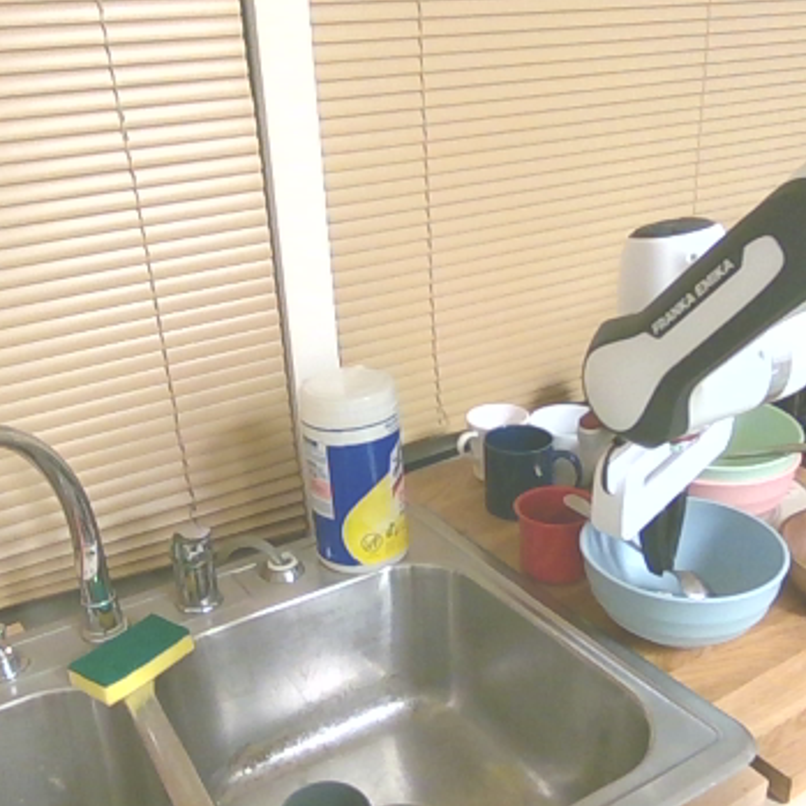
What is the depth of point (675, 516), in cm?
87.4
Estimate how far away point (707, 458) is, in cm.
85.8
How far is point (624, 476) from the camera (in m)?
0.763
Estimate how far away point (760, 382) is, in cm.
65.2
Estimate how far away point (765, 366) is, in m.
0.648
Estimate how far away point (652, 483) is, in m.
0.793
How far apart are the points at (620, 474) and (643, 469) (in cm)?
2.3
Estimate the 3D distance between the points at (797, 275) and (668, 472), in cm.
32.7
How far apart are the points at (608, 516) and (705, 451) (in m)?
0.137
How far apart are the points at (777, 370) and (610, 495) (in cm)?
17.9
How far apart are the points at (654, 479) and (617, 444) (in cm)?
6.3
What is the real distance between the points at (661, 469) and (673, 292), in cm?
25.4
